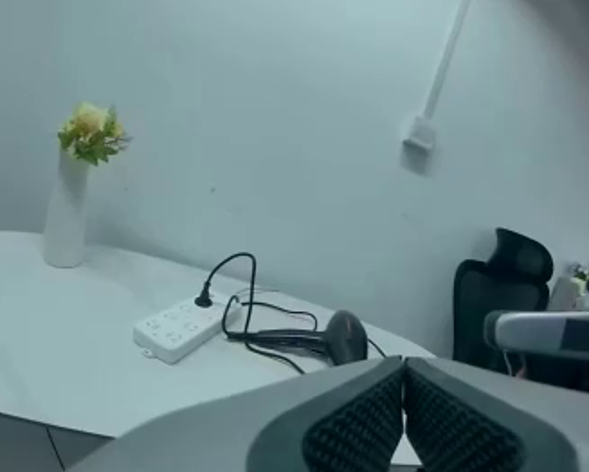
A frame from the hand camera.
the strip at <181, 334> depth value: 18.4 inches
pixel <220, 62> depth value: 28.6 inches
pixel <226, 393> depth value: 16.0 inches
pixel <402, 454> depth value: 12.0 inches
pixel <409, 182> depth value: 31.2 inches
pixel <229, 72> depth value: 28.8 inches
